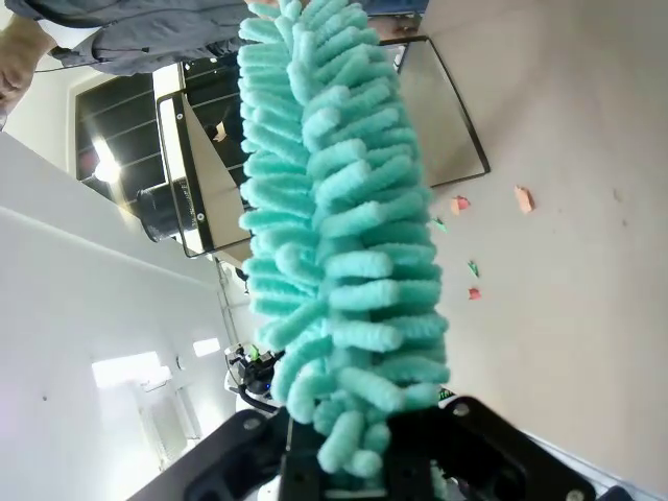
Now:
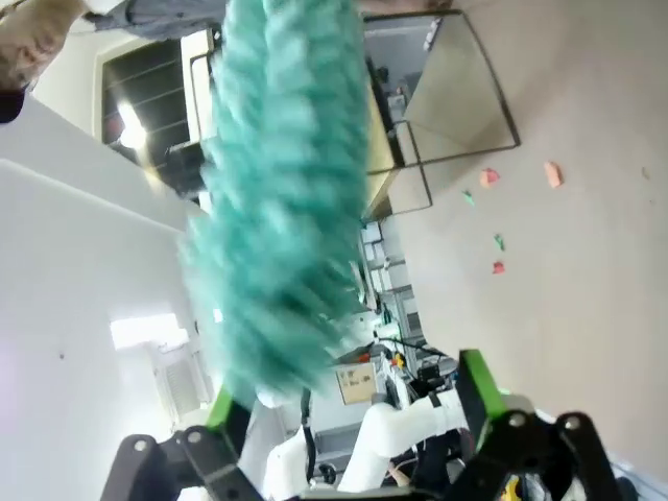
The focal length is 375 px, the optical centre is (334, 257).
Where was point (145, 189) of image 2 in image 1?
[122, 226]
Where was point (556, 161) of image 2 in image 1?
[526, 186]
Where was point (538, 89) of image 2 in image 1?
[505, 115]
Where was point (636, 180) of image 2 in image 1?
[608, 202]
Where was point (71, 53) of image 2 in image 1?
[42, 86]
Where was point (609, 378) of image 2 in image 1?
[593, 397]
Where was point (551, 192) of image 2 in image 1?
[523, 217]
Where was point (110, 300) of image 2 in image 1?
[90, 338]
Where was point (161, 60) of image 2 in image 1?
[132, 93]
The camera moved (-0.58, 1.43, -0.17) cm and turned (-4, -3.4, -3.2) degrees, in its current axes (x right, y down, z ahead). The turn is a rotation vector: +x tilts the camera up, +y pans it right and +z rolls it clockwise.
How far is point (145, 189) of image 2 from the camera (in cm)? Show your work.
Same point in image 1: (122, 226)
Lens distortion: too large to triangulate
Depth by eye: about 294.8 cm
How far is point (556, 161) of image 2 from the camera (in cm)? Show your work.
Same point in image 1: (526, 186)
Lens distortion: too large to triangulate
Depth by eye: about 33.4 cm
